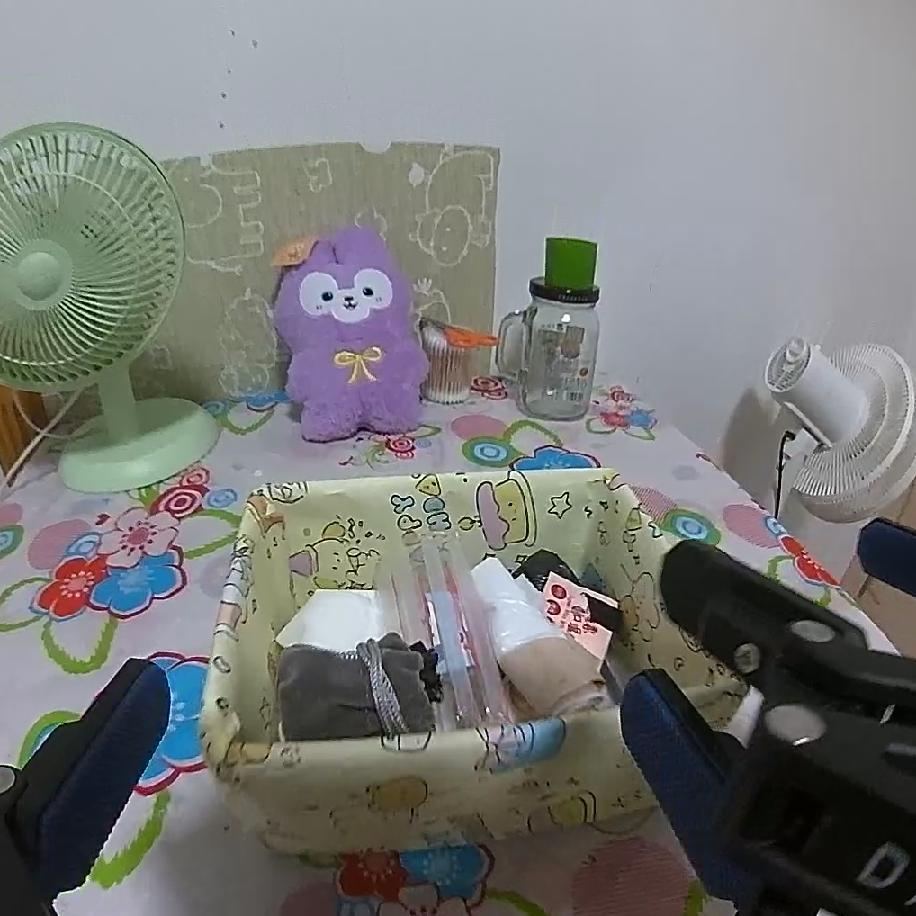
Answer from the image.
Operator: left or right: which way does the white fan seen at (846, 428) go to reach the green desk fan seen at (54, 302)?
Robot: left
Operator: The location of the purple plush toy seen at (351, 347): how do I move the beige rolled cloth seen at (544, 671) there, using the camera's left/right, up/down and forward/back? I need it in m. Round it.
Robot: left by 0.09m; up by 0.21m; forward by 0.30m
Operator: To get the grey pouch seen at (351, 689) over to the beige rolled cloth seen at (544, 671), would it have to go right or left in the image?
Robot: right
